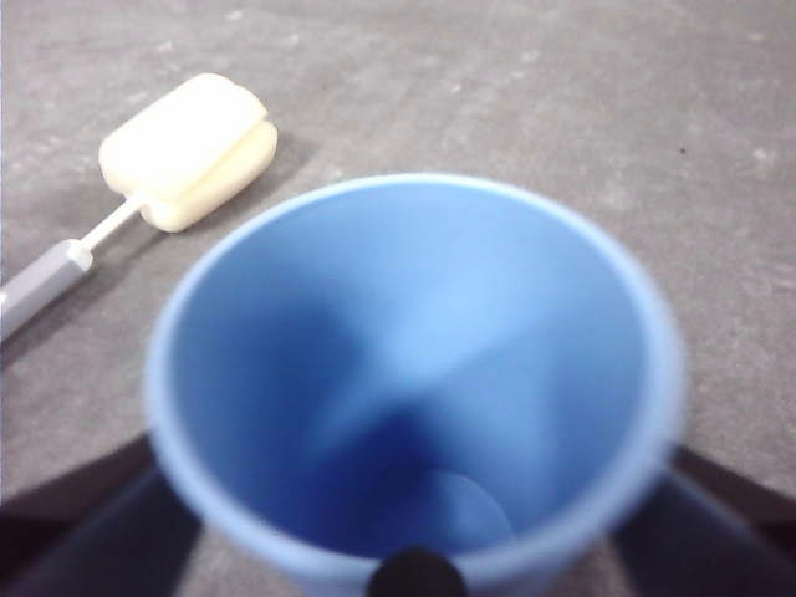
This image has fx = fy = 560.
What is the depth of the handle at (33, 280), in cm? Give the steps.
Real size ≈ 1.7 cm
Opposite edges: (24, 268), (51, 301)
Size in pixels = sqrt((51 - 24)^2 + (301 - 268)^2) = 43 px
Depth = focal length * real size / size in pixels = 560 * 1.7 / 43 = 22.1 cm
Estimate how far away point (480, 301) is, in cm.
12.8
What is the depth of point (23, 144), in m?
0.348
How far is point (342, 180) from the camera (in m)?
0.302
